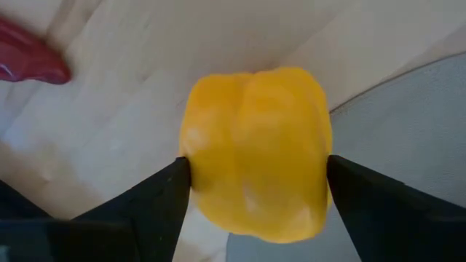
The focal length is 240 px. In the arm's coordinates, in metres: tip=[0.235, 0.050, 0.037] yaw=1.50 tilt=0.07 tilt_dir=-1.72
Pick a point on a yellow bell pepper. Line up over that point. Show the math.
Yellow bell pepper: at (255, 148)
Going straight down, the gripper lands at: (254, 171)
Error right in the picture ≈ 0.000 m
Error up in the picture ≈ 0.016 m
Picture right, in the arm's axes = (cos(yaw), sin(yaw)) = (cos(1.50), sin(1.50)) = (0.071, 0.997)
Picture up, in the arm's axes = (-sin(yaw), cos(yaw)) = (-0.997, 0.071)
Move = error right × picture right + error up × picture up = 0.000 × (0.071, 0.997) + 0.016 × (-0.997, 0.071) = (-0.016, 0.001) m
New position = tip + move = (0.235, 0.050) + (-0.016, 0.001) = (0.219, 0.051) m
Distance to move = √((-0.016)² + 0.001²) = 0.016 m
Lined up already (within 0.02 m)? 0.016 < 0.02, so yes
